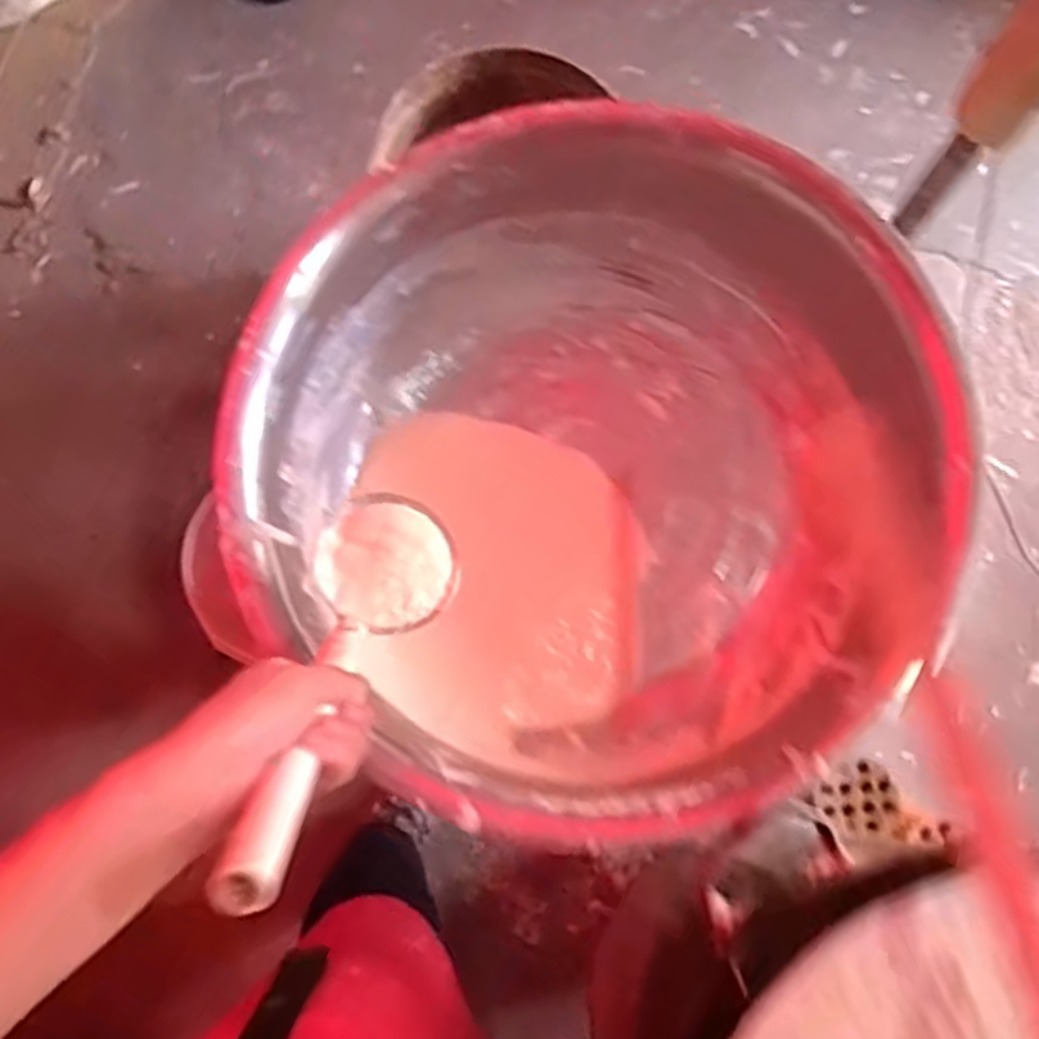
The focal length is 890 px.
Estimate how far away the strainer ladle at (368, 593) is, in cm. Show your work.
Opposite edges: (430, 511), (207, 901)
Real span ≈ 24.0 cm
Apparent span = √((430 − 207)² + (901 − 511)²) = 449 px
Depth = focal length × real span / apparent span = 890 × 24.0 / 449 = 47.6 cm
